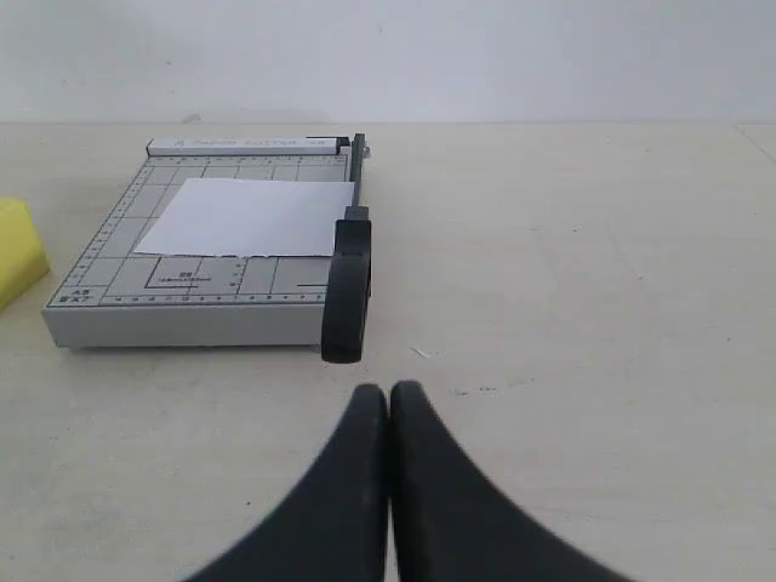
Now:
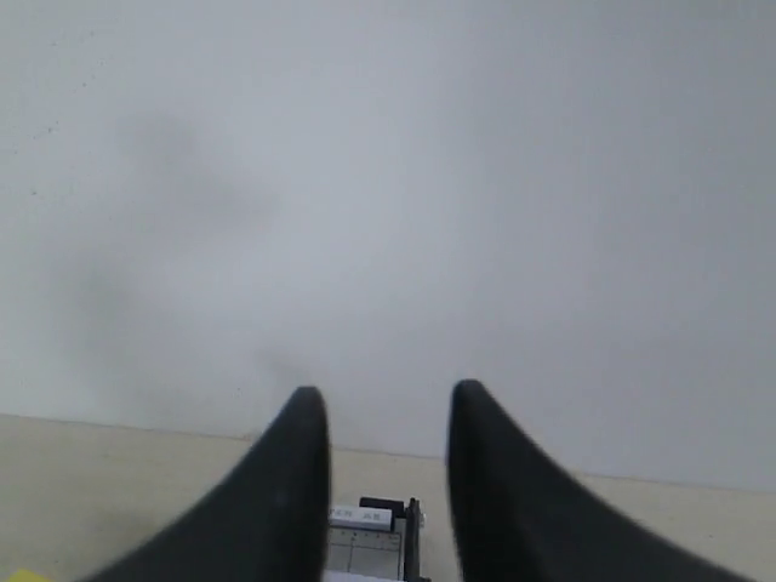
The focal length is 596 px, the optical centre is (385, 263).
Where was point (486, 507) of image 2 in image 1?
on the gripper
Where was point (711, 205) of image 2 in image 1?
out of view
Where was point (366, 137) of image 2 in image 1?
out of view
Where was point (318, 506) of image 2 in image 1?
on the gripper
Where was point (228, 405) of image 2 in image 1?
[158, 84]
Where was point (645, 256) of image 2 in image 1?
out of view
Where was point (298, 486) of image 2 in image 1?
on the gripper
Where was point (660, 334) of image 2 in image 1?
out of view
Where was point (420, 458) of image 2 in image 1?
[366, 125]
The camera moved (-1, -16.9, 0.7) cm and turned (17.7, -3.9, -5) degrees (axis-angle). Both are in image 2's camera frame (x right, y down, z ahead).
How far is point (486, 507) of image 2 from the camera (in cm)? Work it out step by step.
Same point in image 1: it moves with the camera, so can't triangulate
Depth by eye ~ 8.4 cm
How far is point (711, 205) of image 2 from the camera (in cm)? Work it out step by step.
Same point in image 1: out of view, so can't triangulate
Depth by eye ~ 55.9 cm
